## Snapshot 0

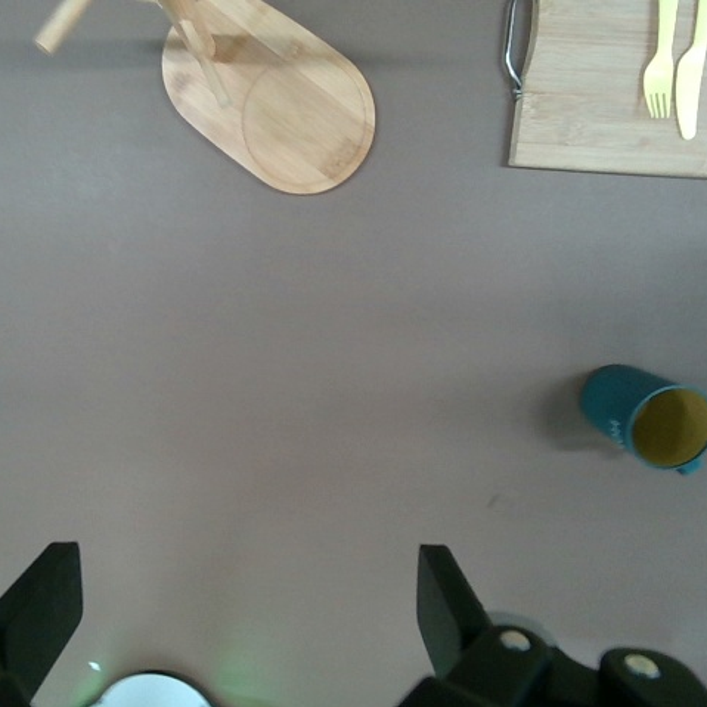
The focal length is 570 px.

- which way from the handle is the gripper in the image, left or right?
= right
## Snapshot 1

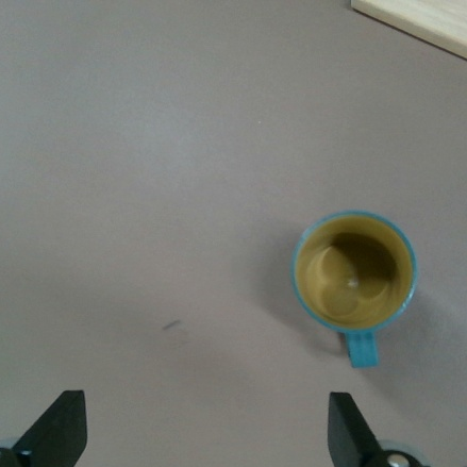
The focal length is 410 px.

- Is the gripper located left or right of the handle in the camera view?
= left
